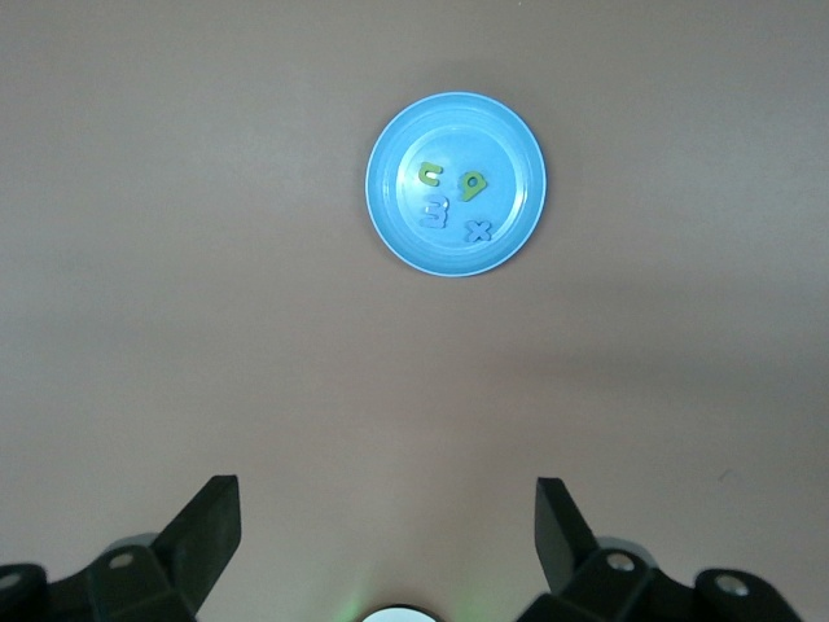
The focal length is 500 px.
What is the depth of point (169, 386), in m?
0.668
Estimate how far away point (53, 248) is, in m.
0.644
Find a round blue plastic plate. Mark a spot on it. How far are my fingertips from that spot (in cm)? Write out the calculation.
Where the fingertips would meet: at (387, 506), depth ≈ 16.4 cm
Round blue plastic plate: at (456, 178), depth ≈ 57.2 cm
Forward = object depth - fingertip depth = 57.2 - 16.4 = 40.8 cm
Right of the fingertips ≈ 5.4 cm
Down from the fingertips ≈ -22.0 cm
Straight-line distance = √(forward² + right² + down²) = √(40.8² + 5.4² + (-22.0)²) = 46.7 cm
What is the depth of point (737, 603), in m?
0.091
